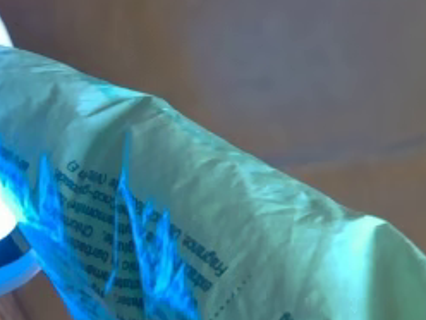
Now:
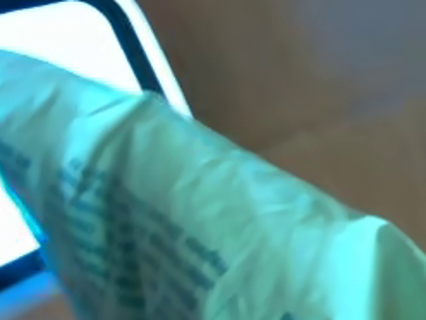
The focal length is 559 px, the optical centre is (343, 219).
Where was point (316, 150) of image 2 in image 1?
hidden
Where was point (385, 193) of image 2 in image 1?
hidden
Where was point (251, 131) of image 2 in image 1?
hidden
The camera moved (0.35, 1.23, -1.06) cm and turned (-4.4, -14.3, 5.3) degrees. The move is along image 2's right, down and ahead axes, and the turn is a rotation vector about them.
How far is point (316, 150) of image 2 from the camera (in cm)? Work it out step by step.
Same point in image 1: hidden, so can't triangulate
Estimated depth ≈ 23.4 cm
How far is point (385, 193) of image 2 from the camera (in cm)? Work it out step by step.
Same point in image 1: hidden, so can't triangulate
Estimated depth ≈ 23.1 cm
